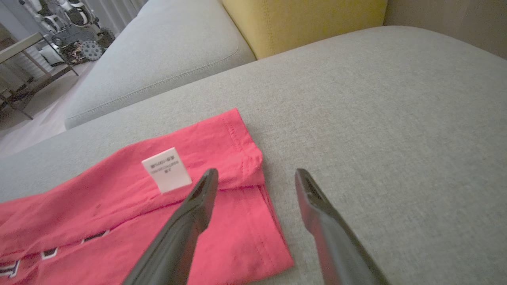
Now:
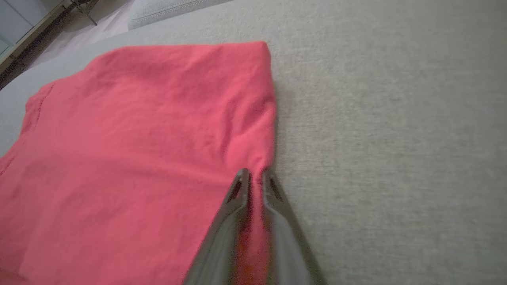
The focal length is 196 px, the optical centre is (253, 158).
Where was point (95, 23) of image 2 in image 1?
[30, 117]
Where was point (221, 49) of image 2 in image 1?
[123, 151]
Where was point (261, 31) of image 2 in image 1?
[163, 124]
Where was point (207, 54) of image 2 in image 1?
[115, 156]
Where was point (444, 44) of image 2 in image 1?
[264, 117]
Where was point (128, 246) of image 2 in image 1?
out of view
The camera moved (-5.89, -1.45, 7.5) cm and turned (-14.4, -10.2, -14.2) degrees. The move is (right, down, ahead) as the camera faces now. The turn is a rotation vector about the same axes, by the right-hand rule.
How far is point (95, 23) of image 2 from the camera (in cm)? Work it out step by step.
In image 1: (30, 117)
Lens distortion: too large to triangulate
Depth ≈ 153.3 cm
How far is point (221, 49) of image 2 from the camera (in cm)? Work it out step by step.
In image 1: (123, 151)
Lens distortion: small
With the camera's turn undone = (123, 151) rotated by (14.4, 10.2, 14.2) degrees = (174, 77)
Shift in x = 174 - 221 = -47 px
Pixels from centre = 174 - 253 = -79 px
Depth = (focal length × move right - pixels from centre × move ahead) / shift = (196 × (-5.89) - (-79) × 7.5) / (-47) = (-1154.44 - (-592.5)) / (-47) = -561.94 / (-47) = 12.0 cm
